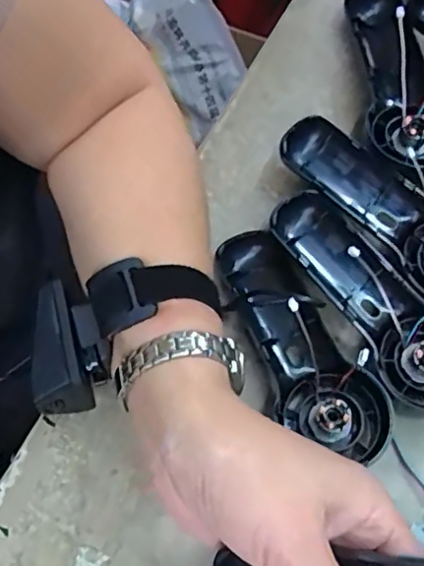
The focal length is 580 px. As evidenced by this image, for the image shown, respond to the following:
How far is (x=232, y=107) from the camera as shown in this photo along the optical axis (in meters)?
0.41

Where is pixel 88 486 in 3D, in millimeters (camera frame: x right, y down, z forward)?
(-67, 112, 307)

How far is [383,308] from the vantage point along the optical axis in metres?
0.34

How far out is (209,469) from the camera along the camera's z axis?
224 mm

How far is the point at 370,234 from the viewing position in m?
0.35

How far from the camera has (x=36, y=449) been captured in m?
0.32

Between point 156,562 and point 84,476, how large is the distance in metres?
0.06

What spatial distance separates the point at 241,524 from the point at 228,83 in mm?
695

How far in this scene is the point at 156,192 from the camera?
0.31 m

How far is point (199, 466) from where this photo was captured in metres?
0.23

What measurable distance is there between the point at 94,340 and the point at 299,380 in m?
0.12

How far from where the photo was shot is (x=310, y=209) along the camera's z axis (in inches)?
14.06

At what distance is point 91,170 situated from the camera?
12.15 inches

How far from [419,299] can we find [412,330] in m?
0.02

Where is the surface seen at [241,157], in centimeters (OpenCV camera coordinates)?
(2.0, -8.0, 39.5)

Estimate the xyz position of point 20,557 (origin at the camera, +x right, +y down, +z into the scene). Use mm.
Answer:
(-102, 147, 297)
